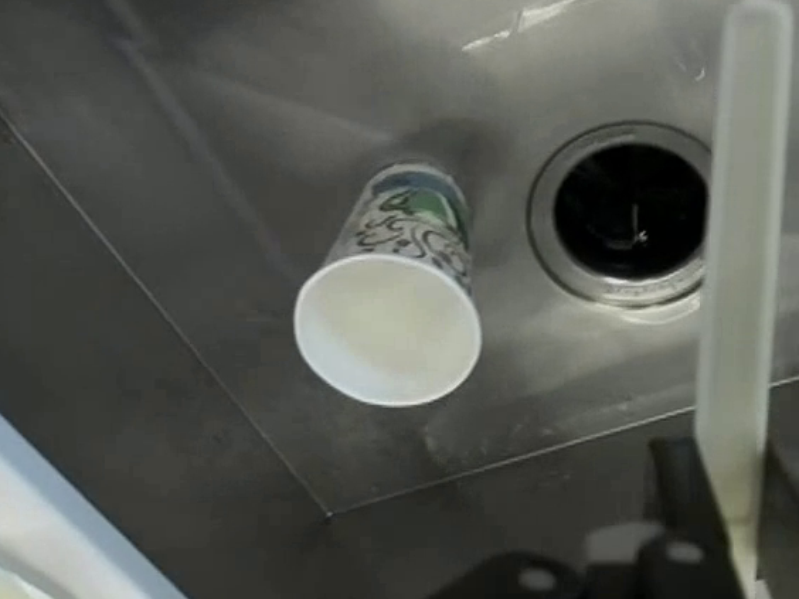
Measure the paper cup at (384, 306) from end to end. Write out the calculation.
Actual span ≈ 12.1 cm
Edges: (370, 180), (395, 405)
Apparent span = sqrt((395 - 370)^2 + (405 - 180)^2) = 226 px
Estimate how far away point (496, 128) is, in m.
0.552
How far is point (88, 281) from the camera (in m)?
0.593
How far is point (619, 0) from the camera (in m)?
0.504
